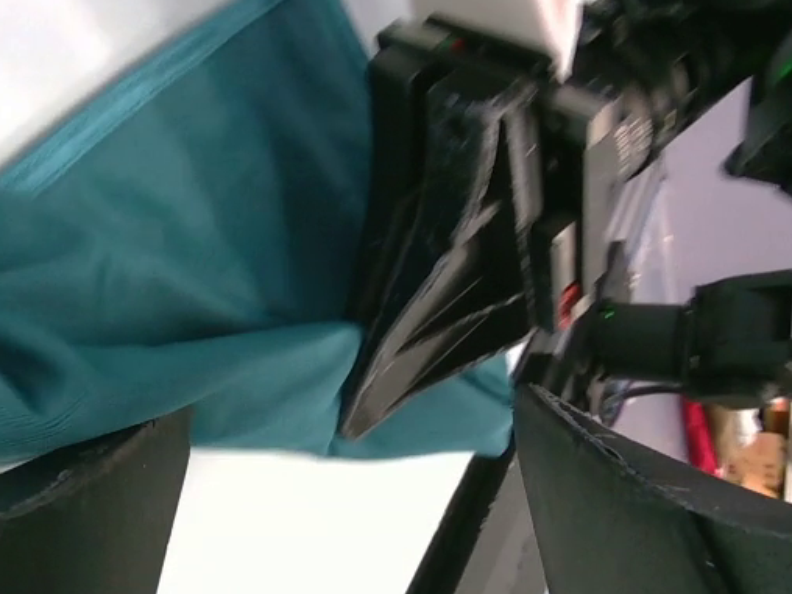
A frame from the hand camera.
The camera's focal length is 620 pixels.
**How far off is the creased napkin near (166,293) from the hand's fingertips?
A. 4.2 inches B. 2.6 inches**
B

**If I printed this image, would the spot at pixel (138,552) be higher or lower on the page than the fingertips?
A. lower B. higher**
A

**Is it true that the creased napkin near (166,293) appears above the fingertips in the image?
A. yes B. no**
A

